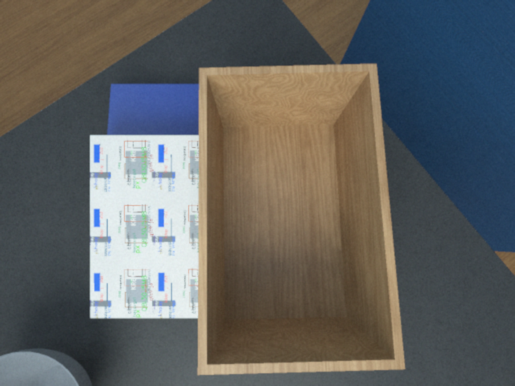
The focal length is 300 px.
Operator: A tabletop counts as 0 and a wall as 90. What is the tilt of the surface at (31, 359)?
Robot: 54°.
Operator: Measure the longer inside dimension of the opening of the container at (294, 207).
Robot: 215 mm.
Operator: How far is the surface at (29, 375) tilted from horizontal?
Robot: 47°.
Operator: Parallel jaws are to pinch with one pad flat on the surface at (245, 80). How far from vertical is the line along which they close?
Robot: 90°.
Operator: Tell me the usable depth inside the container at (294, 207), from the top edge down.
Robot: 113 mm.
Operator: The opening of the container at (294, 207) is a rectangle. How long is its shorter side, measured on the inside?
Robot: 130 mm.
